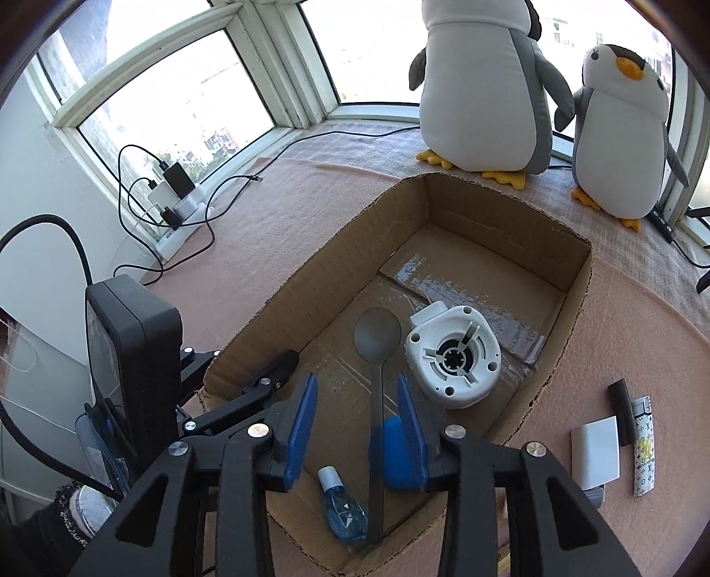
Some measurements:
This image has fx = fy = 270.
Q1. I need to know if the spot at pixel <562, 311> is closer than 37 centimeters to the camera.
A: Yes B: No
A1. A

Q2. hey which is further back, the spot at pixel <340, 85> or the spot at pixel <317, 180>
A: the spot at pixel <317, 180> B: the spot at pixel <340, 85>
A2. B

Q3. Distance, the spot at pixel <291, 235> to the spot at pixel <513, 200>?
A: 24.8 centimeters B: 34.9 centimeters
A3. A

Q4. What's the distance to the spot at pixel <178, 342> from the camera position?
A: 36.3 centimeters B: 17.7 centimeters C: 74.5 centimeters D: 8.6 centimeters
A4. D

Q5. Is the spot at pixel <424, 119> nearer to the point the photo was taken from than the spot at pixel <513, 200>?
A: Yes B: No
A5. B

